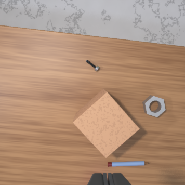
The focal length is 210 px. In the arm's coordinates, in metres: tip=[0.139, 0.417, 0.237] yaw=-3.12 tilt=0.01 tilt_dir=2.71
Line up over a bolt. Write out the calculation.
Bolt: at (93, 65)
Where the gripper would land: (94, 111)
Gap right in the image: about 0.001 m
Gap up in the image: about 0.079 m
Image right, in the arm's axes = (cos(yaw), sin(yaw)) = (cos(-3.12), sin(-3.12)) = (-1.000, -0.022)
Image up, in the arm's axes = (-sin(yaw), cos(yaw)) = (0.022, -1.000)
Move = gap right * image right + gap up * image up = 0.001 * (-1.000, -0.022) + 0.079 * (0.022, -1.000) = (0.001, -0.079) m
Target = tip + move = (0.139, 0.417) + (0.001, -0.079) = (0.140, 0.338) m
Length of the move = sqrt(0.001^2 + (-0.079)^2) = 0.079 m
Lined up before moving (within 0.02 m)? 0.079 >= 0.02, so no
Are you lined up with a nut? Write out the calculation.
Nut: at (159, 107)
Where the gripper would land: (94, 111)
Gap right in the image: about 0.137 m
Gap up in the image: about -0.004 m
Image right, in the arm's axes = (cos(yaw), sin(yaw)) = (cos(-3.12), sin(-3.12)) = (-1.000, -0.022)
Image up, in the arm's axes = (-sin(yaw), cos(yaw)) = (0.022, -1.000)
Move = gap right * image right + gap up * image up = 0.137 * (-1.000, -0.022) + (-0.004) * (0.022, -1.000) = (-0.137, 0.001) m
Target = tip + move = (0.139, 0.417) + (-0.137, 0.001) = (0.002, 0.418) m
Length of the move = sqrt((-0.137)^2 + 0.001^2) = 0.137 m
Lined up (within 0.02 m)? 0.137 >= 0.02, so no
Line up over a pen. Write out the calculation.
Pen: at (127, 163)
Where the gripper would land: (94, 111)
Gap right in the image: about 0.072 m
Gap up in the image: about -0.126 m
Image right, in the arm's axes = (cos(yaw), sin(yaw)) = (cos(-3.12), sin(-3.12)) = (-1.000, -0.022)
Image up, in the arm's axes = (-sin(yaw), cos(yaw)) = (0.022, -1.000)
Move = gap right * image right + gap up * image up = 0.072 * (-1.000, -0.022) + (-0.126) * (0.022, -1.000) = (-0.075, 0.124) m
Target = tip + move = (0.139, 0.417) + (-0.075, 0.124) = (0.064, 0.541) m
Length of the move = sqrt((-0.075)^2 + 0.124^2) = 0.145 m
Lined up before moving (within 0.02 m)? 0.145 >= 0.02, so no
